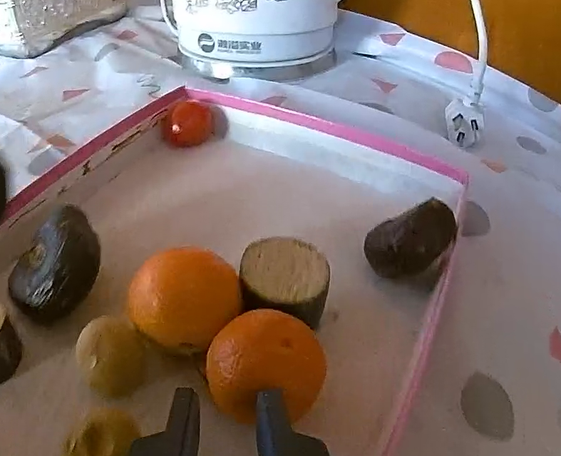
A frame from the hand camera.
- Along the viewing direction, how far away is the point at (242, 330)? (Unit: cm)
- about 12.8 cm
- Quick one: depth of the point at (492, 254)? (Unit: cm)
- about 21.6 cm
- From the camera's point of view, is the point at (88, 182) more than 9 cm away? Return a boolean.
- true
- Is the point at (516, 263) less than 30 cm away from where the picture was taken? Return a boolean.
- true
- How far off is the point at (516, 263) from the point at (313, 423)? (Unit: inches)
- about 5.7 in
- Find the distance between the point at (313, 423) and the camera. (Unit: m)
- about 0.144 m
